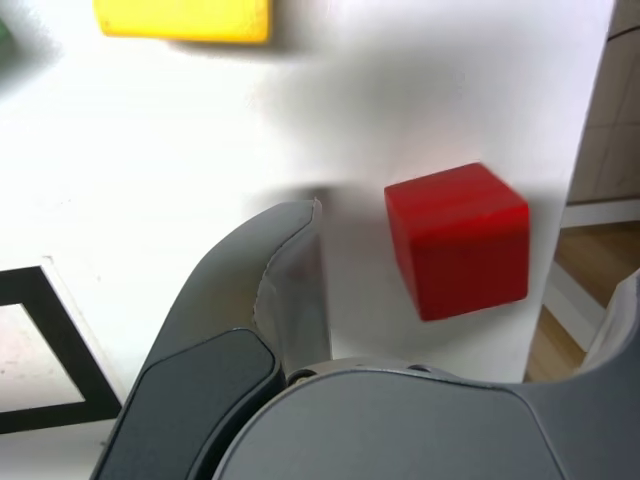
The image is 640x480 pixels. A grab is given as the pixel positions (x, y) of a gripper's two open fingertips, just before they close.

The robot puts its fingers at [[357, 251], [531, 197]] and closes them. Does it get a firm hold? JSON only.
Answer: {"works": true}

